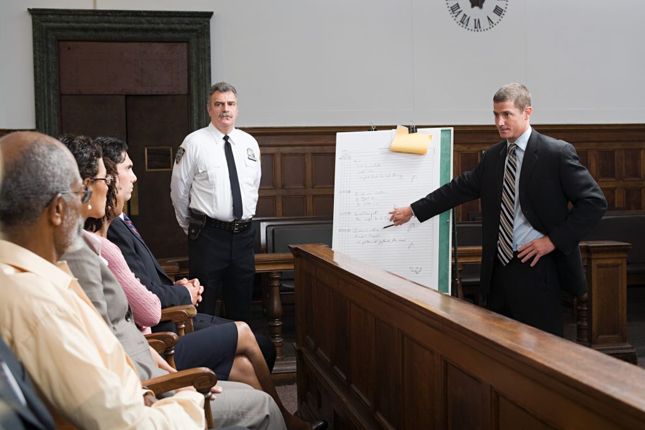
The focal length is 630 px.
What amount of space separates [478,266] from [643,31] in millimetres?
4294

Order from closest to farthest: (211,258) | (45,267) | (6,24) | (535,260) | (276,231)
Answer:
(45,267) < (535,260) < (211,258) < (276,231) < (6,24)

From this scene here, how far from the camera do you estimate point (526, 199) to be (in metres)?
2.94

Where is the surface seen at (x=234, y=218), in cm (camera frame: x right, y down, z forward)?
(-57, 2, 413)

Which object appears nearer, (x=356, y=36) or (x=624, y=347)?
(x=624, y=347)

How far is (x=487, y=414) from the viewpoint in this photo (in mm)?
1492

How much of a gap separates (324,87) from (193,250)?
3.70 m

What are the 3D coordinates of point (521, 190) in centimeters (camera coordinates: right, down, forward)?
(93, -11, 294)

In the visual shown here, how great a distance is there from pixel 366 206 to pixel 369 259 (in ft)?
0.99

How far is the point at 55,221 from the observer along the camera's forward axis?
127cm

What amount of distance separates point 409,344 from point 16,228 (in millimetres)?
1196

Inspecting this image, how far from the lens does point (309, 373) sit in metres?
3.32

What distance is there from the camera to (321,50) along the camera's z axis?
721cm

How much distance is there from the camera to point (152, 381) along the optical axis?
1.87 meters

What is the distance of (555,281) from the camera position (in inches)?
116

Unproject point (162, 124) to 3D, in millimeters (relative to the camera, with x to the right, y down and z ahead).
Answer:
(-1800, -1012, 7102)

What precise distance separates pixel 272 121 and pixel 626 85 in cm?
428

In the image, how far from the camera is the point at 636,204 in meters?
7.70

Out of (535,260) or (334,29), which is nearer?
(535,260)

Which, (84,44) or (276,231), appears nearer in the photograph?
(276,231)

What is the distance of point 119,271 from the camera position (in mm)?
2361

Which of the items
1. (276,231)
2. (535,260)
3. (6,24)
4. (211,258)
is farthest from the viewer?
(6,24)

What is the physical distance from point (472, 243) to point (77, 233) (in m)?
4.62
